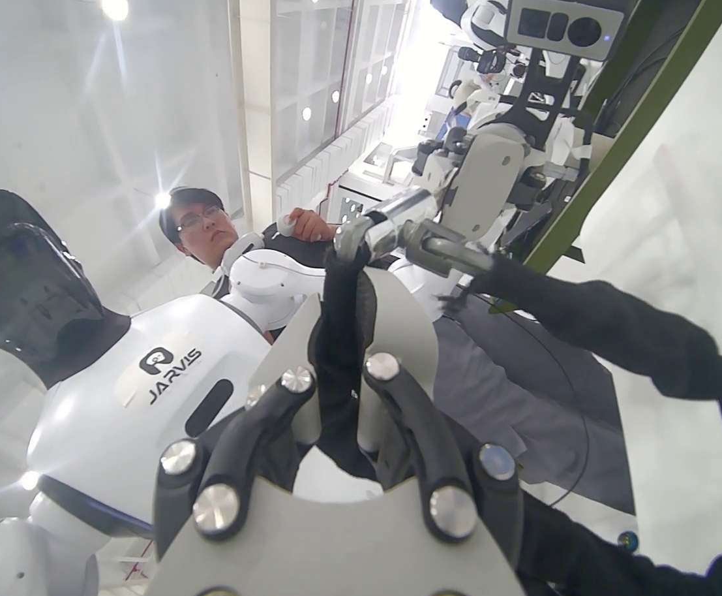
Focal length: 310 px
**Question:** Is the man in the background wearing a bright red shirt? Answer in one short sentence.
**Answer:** No, his clothing looks dark.

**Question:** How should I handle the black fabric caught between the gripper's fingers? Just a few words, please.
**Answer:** Grip gently, avoid snagging it.

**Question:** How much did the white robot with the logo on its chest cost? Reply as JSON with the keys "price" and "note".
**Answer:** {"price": null, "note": "The photo doesn't show what the robot cost, so I can't tell."}

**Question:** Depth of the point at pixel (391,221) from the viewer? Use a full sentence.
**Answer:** The point at pixel (391,221) is at a depth of 0.12 meters.

